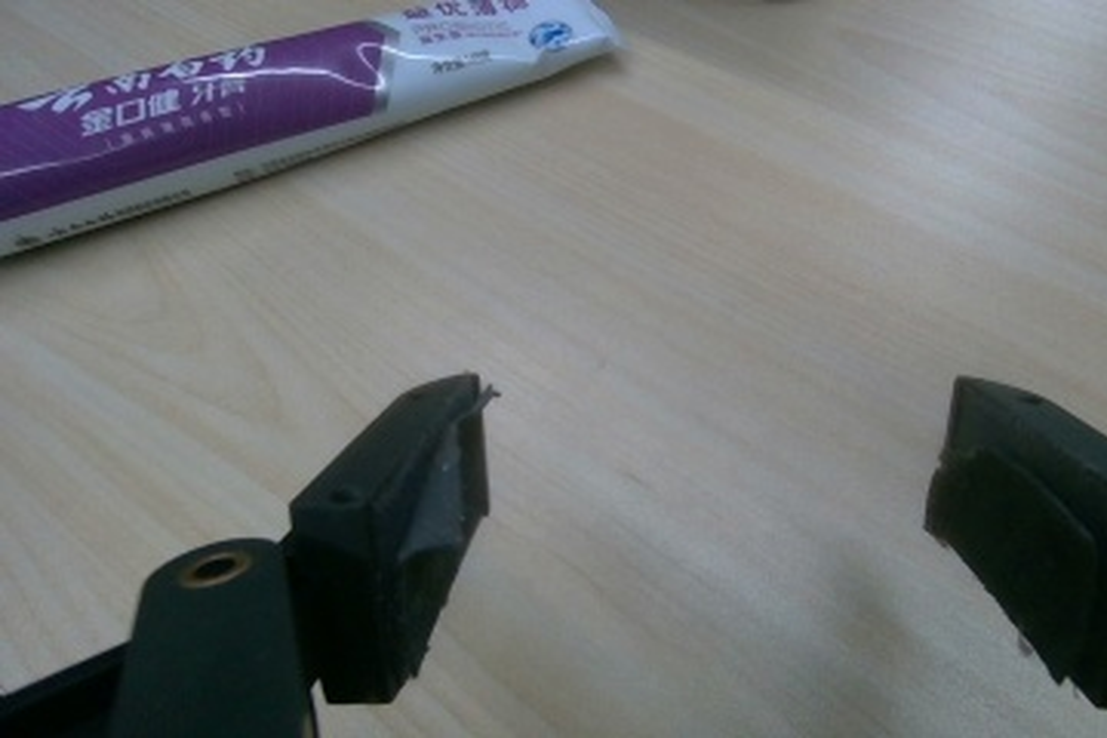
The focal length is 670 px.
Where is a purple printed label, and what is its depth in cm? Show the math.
Position in the image: (106, 133)
Opposite edges: (175, 62), (204, 160)
Size in pixels = sqrt((204 - 175)**2 + (160 - 62)**2) = 102 px
True size ~ 2.5 cm
Depth = focal length * true size / size in pixels = 670 * 2.5 / 102 = 16.4 cm
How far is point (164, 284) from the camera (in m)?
0.164
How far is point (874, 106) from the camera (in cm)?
19.2
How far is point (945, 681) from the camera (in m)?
0.114
